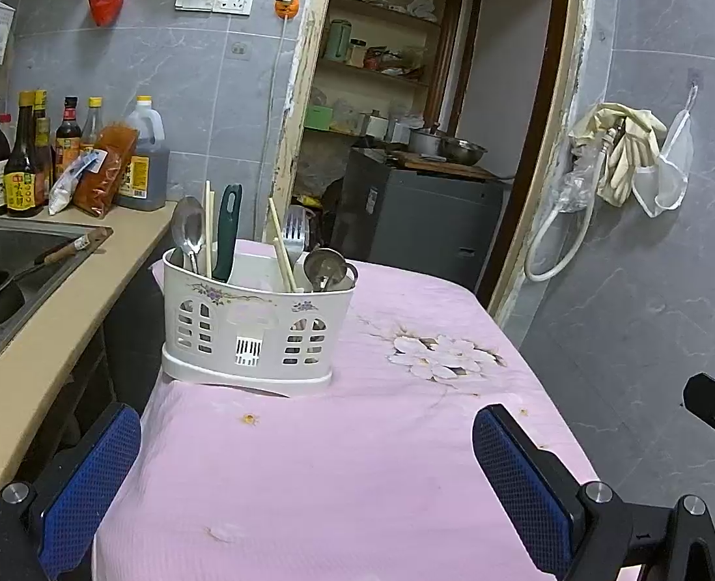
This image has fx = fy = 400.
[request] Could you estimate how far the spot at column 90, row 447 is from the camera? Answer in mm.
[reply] 74 mm
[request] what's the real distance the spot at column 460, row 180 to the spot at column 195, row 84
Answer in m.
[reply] 0.967 m
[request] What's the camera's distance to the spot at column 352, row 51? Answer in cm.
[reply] 192.5 cm
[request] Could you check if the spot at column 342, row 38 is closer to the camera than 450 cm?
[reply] yes
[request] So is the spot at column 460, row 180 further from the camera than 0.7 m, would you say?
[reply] yes
